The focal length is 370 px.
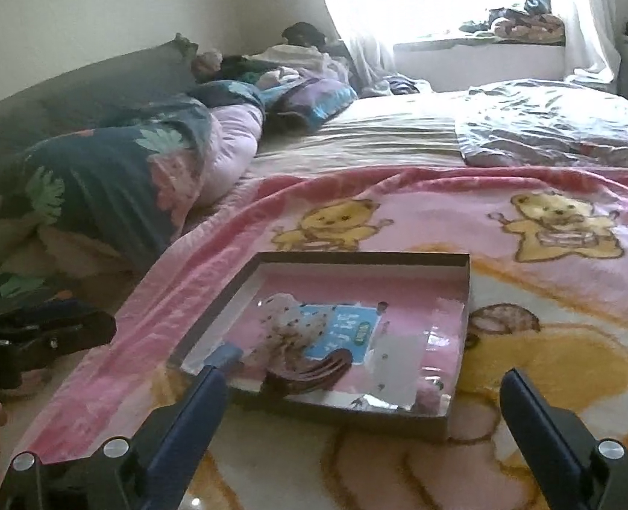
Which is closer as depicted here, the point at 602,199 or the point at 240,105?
the point at 602,199

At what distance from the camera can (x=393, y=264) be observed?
0.458 m

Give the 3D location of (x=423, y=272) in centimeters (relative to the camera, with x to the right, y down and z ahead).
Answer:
(13.4, 2.1, 44.0)

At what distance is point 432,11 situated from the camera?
7.735 ft

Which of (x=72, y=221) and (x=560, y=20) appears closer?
(x=72, y=221)

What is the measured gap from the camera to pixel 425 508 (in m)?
0.218

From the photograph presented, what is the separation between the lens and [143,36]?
1.763m

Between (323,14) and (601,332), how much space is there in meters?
2.824

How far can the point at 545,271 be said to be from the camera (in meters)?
0.392

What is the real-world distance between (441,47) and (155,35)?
1976 mm

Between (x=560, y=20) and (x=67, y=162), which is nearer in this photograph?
(x=67, y=162)

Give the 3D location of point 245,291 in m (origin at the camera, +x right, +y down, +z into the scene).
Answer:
(-0.096, 0.050, 0.510)

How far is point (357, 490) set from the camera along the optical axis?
24.7cm

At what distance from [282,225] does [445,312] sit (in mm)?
374

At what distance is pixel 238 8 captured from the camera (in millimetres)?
2505

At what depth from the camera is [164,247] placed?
2.083ft

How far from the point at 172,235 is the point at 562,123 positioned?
3.387 ft
